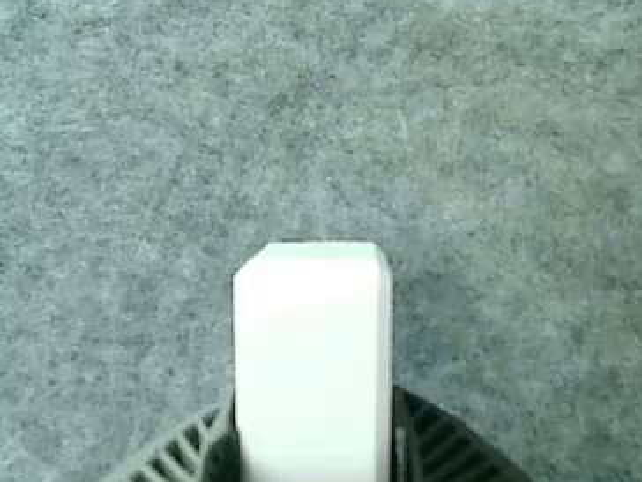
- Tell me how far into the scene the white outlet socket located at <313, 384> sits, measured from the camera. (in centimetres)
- Depth: 11.2 centimetres.
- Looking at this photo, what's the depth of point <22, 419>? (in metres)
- Point <22, 419> sits about 0.168 metres away.
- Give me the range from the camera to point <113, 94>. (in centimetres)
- I'd estimate 19.7 centimetres.
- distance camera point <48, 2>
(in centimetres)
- 20.8 centimetres from the camera.
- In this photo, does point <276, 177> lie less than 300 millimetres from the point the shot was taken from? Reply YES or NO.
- YES
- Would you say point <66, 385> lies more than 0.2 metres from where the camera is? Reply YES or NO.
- NO
